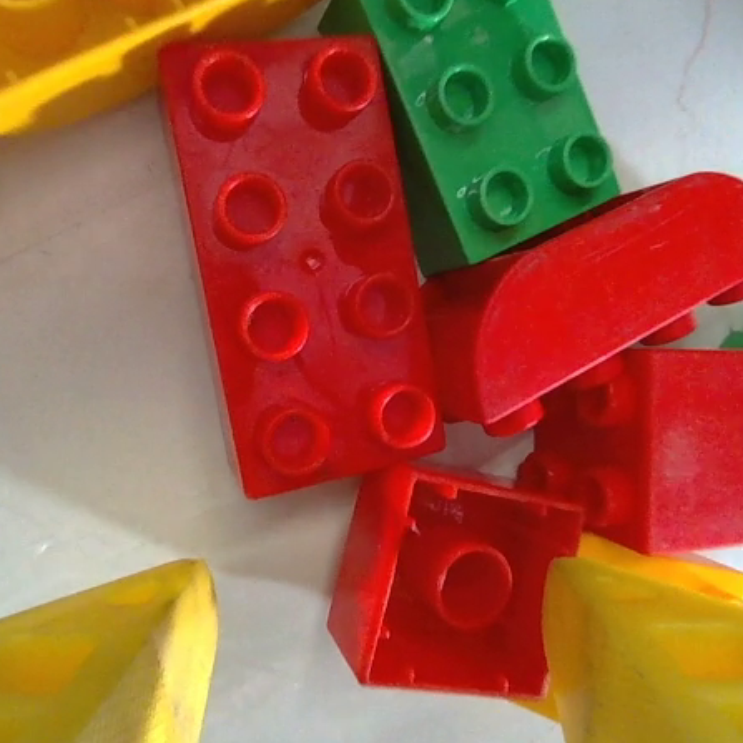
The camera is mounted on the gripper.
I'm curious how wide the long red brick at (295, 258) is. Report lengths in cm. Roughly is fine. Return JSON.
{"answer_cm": 3}
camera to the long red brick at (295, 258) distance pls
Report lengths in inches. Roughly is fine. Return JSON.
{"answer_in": 4}
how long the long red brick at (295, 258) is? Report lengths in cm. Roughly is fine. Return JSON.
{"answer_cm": 6}
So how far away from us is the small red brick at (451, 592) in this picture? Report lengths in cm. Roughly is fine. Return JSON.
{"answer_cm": 10}
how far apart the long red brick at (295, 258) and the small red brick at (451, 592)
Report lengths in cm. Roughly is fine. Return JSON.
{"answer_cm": 6}
